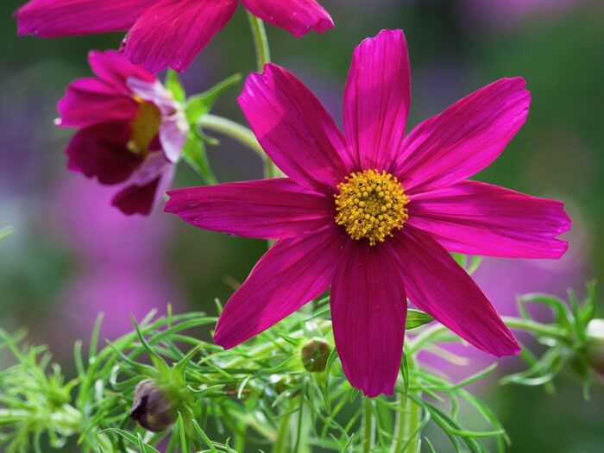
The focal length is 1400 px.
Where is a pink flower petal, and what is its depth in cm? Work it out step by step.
Position in the image: (254, 209)
Opposite edges: (166, 205), (331, 212)
Size in pixels = √((331 − 166)² + (212 − 205)²) = 165 px
Real size ≈ 3.0 cm
Depth = focal length × real size / size in pixels = 1400 × 3.0 / 165 = 25.5 cm
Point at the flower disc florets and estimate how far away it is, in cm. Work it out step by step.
Position in the image: (371, 205)
Opposite edges: (336, 193), (406, 218)
Size in pixels = √((406 − 336)² + (218 − 193)²) = 74 px
Real size ≈ 1.4 cm
Depth = focal length × real size / size in pixels = 1400 × 1.4 / 74 = 26.5 cm
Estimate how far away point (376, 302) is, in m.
0.258
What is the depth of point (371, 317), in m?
0.255
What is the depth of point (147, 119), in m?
0.304
